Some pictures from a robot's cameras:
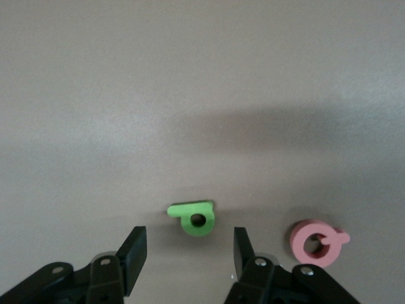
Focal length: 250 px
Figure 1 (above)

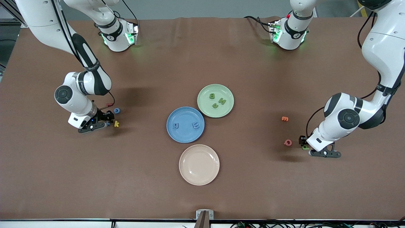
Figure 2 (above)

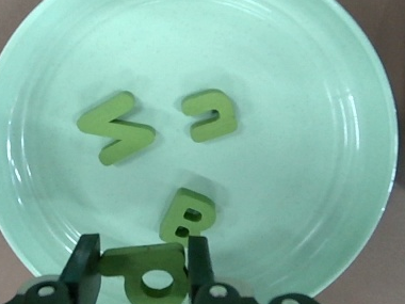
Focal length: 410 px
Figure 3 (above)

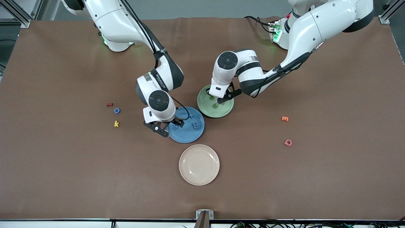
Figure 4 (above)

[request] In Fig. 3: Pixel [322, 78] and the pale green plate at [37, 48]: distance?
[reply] 136 mm
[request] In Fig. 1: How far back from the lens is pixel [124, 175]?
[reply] 183 mm
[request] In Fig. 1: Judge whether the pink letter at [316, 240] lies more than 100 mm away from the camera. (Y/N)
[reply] Y
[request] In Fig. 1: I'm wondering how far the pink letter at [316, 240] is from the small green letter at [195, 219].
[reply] 89 mm
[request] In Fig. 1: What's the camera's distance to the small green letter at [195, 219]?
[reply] 183 mm
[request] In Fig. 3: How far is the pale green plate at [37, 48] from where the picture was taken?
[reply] 181 mm
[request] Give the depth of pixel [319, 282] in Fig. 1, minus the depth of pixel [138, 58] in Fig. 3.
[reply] -100 mm
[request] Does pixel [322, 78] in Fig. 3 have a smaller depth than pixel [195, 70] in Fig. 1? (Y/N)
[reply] N
